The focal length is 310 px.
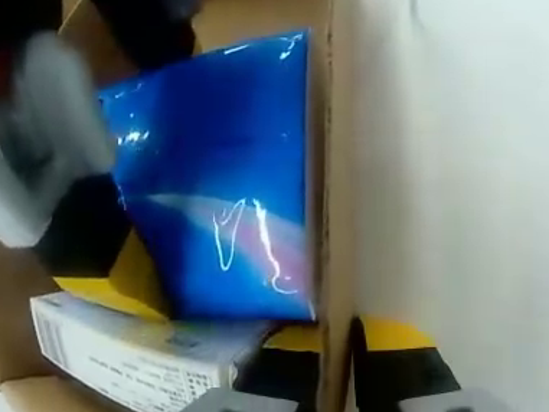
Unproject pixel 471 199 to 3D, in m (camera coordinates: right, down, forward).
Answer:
(0.086, -0.002, 0.114)

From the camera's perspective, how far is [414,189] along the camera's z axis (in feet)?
0.410

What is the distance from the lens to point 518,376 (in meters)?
0.087

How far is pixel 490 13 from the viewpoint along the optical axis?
5.07 inches

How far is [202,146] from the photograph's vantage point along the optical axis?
9.4cm

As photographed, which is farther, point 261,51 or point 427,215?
point 427,215

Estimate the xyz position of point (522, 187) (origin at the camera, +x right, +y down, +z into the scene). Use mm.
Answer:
(111, -7, 105)

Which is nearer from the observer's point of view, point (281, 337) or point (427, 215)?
point (281, 337)

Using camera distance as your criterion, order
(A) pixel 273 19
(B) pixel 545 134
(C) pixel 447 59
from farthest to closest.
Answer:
1. (A) pixel 273 19
2. (C) pixel 447 59
3. (B) pixel 545 134

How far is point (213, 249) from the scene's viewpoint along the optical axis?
88 millimetres

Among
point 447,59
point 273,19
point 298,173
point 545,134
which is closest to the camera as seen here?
point 298,173

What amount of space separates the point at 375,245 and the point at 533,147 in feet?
0.309

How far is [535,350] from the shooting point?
0.284 ft

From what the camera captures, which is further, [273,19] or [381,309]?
[273,19]

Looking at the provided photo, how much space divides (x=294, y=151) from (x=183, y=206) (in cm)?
3.8

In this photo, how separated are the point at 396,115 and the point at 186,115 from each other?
0.098 m

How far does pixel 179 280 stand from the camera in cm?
9.1

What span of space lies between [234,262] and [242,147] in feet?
0.109

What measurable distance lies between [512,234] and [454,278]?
34 millimetres

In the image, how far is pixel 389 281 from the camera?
120 millimetres

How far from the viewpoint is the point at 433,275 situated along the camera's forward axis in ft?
0.373

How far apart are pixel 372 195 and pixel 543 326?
0.104 m

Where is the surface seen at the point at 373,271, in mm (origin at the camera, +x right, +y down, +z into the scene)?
(41, 28, 123)
